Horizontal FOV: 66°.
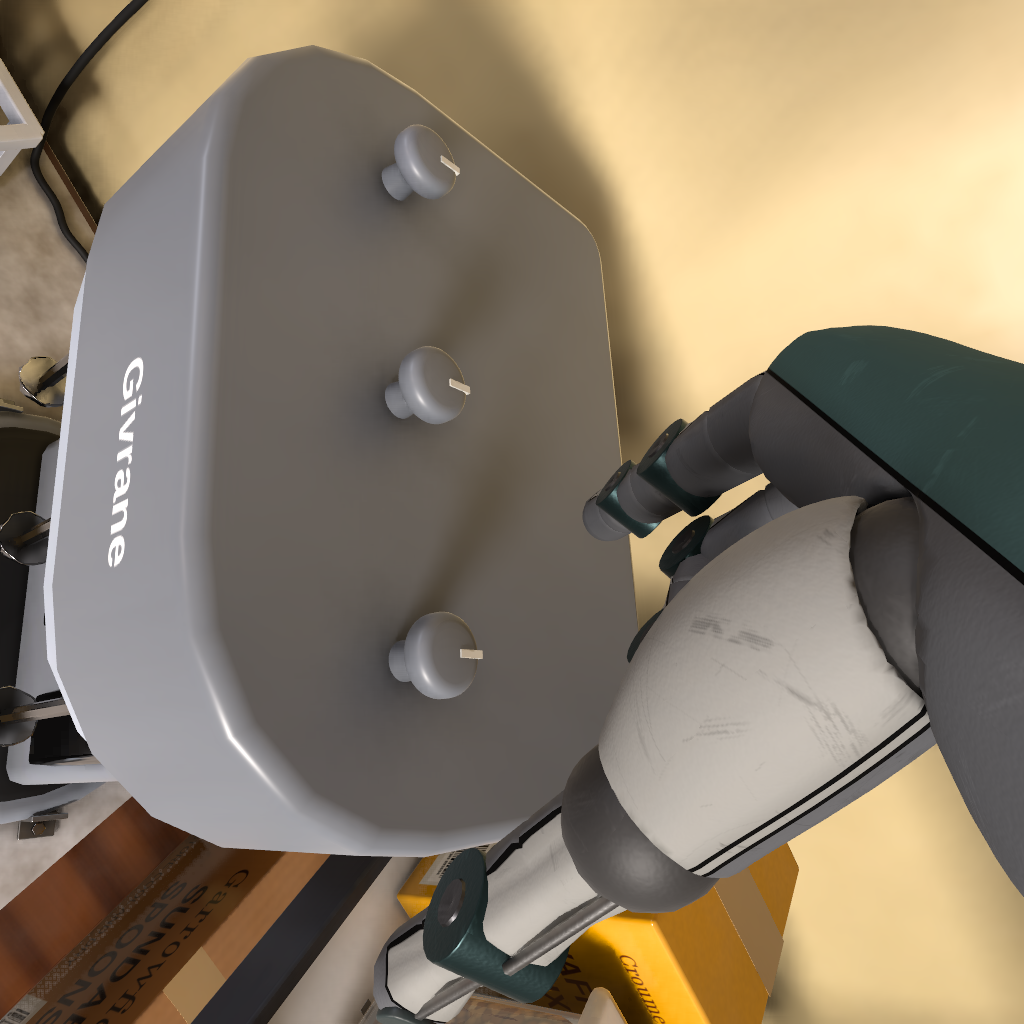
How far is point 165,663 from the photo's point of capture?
210 millimetres

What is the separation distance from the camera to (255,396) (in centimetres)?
23.1

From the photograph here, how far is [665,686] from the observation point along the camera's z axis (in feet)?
0.295

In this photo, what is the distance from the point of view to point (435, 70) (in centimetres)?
51.8

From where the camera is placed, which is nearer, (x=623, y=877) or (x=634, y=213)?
(x=623, y=877)

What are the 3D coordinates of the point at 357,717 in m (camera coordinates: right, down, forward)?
(-0.046, 0.061, 0.233)

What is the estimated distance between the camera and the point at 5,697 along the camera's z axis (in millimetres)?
387

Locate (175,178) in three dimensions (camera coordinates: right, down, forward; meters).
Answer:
(-0.106, -0.105, 0.248)

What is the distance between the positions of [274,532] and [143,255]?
0.347 feet

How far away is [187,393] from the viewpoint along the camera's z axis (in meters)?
0.219

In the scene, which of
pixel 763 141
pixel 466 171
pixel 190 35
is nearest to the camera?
pixel 466 171

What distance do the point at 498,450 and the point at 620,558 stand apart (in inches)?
3.56

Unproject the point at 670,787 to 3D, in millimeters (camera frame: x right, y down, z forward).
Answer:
(18, 31, 90)

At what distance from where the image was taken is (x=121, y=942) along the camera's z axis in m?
0.720

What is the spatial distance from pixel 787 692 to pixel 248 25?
0.649 m

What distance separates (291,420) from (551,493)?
131mm

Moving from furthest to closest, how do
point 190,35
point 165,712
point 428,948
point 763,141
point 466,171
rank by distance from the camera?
point 190,35, point 763,141, point 466,171, point 165,712, point 428,948

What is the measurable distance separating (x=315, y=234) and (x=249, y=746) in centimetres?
16.5

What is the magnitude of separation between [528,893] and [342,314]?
20.5 cm

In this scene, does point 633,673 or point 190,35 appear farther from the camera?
point 190,35

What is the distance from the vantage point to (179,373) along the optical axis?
0.728 feet

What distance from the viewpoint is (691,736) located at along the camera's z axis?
0.285ft
